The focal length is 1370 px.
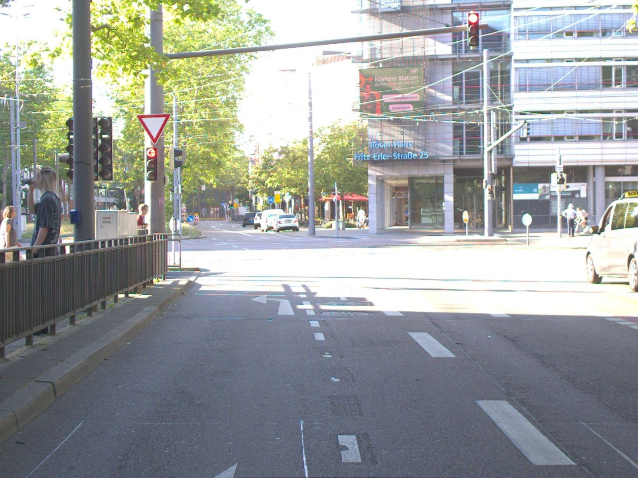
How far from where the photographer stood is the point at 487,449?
28.9 ft

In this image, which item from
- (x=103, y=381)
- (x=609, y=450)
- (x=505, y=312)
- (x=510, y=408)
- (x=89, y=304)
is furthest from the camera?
(x=505, y=312)

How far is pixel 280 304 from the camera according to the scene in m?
22.1

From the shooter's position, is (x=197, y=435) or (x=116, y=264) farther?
(x=116, y=264)

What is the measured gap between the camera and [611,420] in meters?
10.1

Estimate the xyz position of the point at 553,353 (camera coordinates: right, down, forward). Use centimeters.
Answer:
(254, 124, 1480)

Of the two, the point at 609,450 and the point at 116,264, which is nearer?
the point at 609,450

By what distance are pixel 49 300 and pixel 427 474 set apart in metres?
6.97

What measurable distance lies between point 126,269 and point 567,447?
12.4 meters

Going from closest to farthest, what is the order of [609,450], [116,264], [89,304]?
[609,450], [89,304], [116,264]

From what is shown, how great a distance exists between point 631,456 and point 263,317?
11.2m

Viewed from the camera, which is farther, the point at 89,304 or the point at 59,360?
the point at 89,304

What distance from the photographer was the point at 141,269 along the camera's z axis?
22.6 metres

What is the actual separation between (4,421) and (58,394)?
1.65 m

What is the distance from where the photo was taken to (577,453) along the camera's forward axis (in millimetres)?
8804

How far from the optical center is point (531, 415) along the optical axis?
1015 cm

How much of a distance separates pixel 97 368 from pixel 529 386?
12.9 ft

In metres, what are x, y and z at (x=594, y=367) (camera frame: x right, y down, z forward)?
(2.72, 1.26, 13.47)

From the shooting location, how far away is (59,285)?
1471 cm

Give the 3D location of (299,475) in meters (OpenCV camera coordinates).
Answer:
(-0.12, 1.37, 7.99)

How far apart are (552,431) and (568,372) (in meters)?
3.47

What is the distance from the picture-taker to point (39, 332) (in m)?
13.5

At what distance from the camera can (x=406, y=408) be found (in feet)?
35.0
